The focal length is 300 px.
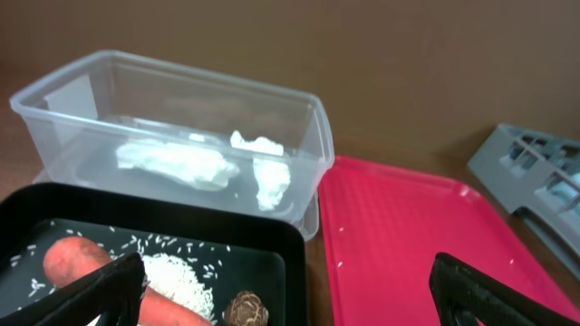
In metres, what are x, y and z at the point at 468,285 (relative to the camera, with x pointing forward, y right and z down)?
(0.076, 0.046, 0.032)

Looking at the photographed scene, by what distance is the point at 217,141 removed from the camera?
18.01 inches

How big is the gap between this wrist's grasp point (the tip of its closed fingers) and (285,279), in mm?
219

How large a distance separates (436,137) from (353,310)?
0.456 meters

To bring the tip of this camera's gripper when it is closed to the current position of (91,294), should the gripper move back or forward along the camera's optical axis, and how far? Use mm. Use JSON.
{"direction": "back", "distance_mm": 25}

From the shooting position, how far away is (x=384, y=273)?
33.2cm

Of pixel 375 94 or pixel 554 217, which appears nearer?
pixel 554 217

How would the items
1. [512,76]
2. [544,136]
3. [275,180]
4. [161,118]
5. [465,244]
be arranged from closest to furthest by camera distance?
1. [275,180]
2. [465,244]
3. [161,118]
4. [512,76]
5. [544,136]

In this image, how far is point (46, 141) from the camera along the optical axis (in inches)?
11.15

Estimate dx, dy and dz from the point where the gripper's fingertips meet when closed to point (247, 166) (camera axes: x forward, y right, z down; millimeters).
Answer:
(205, -42, -31)

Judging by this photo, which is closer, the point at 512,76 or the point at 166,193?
the point at 166,193

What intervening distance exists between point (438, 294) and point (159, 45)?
1.856 ft

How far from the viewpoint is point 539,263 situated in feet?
1.363

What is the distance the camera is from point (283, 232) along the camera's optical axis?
0.308 metres

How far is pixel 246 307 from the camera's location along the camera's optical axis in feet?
0.772

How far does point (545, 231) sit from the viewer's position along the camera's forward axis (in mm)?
455

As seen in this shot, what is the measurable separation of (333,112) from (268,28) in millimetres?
199

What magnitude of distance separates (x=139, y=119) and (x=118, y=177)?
0.159 meters

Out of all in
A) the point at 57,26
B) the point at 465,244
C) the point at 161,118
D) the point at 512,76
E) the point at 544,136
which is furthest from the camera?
the point at 544,136

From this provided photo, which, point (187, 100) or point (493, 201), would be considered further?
point (493, 201)

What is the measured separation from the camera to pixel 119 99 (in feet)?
1.416

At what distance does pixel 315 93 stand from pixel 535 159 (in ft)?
1.295

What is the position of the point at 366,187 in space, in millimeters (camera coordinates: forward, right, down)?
(464, 120, 38)

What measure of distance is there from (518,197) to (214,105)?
529 mm

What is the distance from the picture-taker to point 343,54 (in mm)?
523

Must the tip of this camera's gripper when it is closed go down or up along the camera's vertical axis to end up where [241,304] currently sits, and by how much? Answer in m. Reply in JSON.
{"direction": "down", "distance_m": 0.080}

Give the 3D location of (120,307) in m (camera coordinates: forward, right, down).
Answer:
(0.082, -0.048, 0.041)
